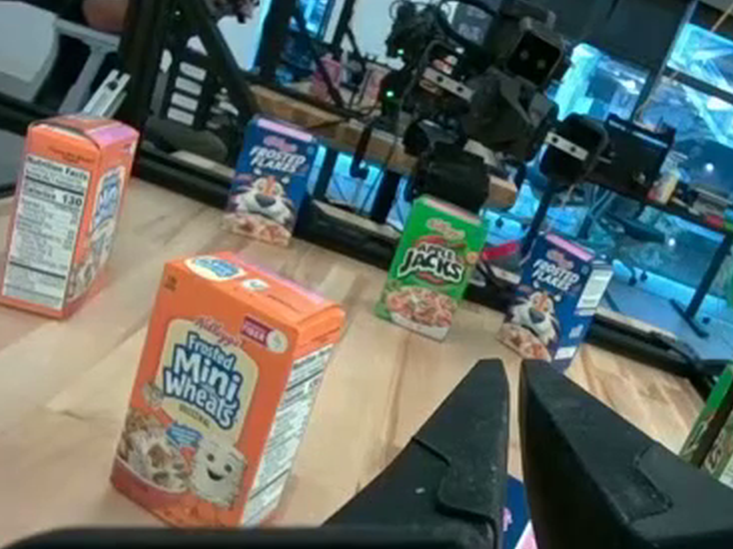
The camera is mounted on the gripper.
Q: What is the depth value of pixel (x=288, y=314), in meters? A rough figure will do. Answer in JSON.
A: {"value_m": 0.28}
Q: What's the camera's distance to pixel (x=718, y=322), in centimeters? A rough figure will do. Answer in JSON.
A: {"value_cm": 465}
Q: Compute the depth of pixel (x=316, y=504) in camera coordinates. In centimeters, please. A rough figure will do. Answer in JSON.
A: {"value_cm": 36}
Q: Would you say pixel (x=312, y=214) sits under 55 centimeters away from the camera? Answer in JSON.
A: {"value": false}
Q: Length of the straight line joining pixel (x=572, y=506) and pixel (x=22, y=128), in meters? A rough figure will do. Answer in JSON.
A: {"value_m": 0.84}
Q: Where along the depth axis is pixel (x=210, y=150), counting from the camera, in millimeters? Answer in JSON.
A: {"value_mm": 862}
